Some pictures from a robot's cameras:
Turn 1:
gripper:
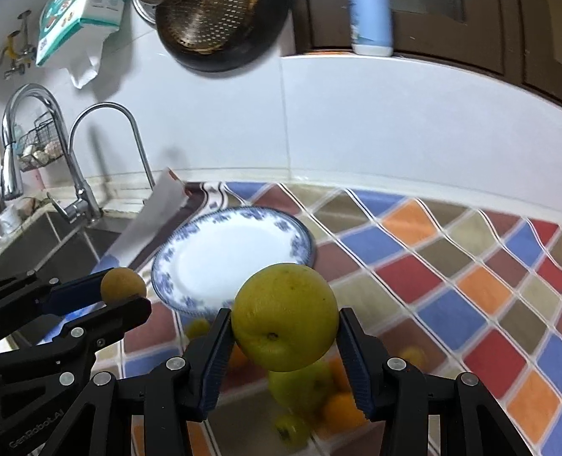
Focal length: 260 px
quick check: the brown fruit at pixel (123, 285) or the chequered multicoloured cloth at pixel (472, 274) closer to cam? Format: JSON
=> {"result": "brown fruit"}
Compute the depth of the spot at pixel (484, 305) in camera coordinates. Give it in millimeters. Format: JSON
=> {"result_mm": 231}
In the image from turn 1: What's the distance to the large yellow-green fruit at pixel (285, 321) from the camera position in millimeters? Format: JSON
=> {"result_mm": 99}
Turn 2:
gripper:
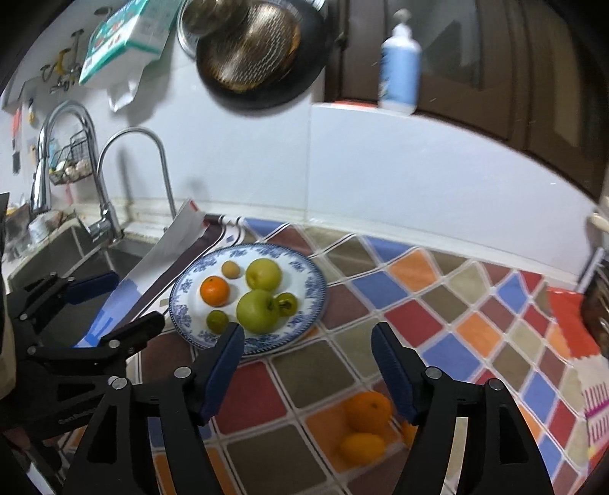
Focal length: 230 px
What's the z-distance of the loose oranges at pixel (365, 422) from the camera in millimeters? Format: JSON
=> {"result_mm": 159}
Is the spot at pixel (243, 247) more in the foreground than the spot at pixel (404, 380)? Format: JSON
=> {"result": false}
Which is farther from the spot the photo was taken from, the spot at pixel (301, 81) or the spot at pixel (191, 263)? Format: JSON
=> {"result": "spot at pixel (191, 263)"}
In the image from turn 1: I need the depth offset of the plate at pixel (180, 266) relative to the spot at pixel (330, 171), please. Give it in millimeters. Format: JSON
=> {"result_mm": -74}
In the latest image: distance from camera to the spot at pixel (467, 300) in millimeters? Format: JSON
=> {"result_mm": 318}
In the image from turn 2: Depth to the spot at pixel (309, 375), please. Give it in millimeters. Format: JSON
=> {"result_mm": 226}
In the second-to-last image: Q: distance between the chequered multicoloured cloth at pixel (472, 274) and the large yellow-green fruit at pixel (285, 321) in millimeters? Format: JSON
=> {"result_mm": 308}
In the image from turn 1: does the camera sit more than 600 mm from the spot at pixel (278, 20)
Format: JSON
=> {"result": false}
